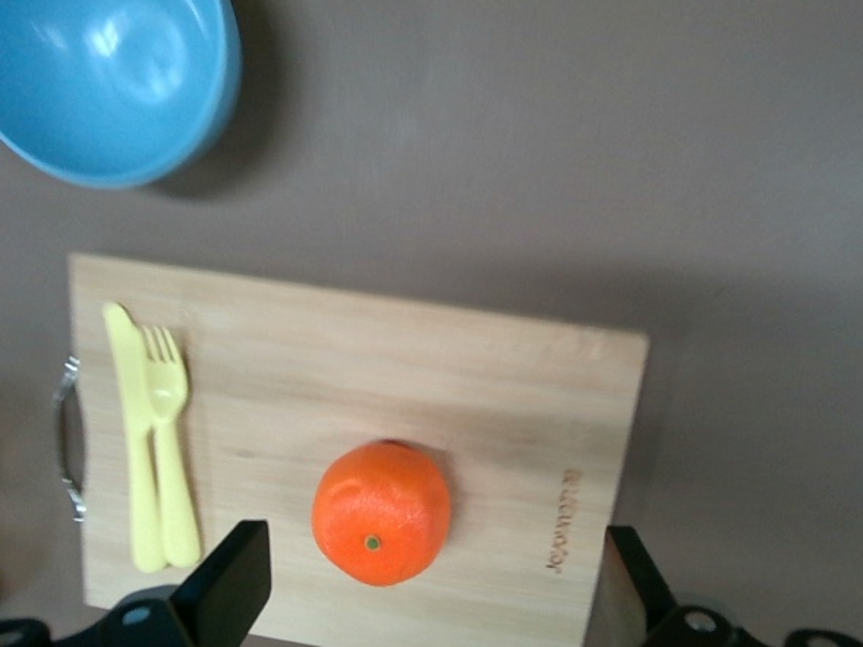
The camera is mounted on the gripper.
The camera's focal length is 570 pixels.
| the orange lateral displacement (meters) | left by 0.037 |
